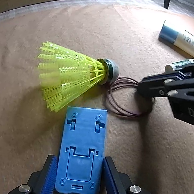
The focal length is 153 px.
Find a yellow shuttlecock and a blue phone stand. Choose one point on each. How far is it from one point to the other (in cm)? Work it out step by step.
Yellow shuttlecock: at (68, 74), depth ≈ 10.9 cm
Blue phone stand: at (82, 144), depth ≈ 11.8 cm
Offset in the image plane ≈ 5.3 cm
Depth offset = 11.8 − 10.9 = 0.9 cm
Distance = √(offset in the image plane² + depth offset²) = √(5.3² + 0.9²) = 5.4 cm
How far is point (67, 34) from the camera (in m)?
0.184
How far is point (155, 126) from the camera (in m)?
0.134
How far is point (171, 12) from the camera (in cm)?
25.3
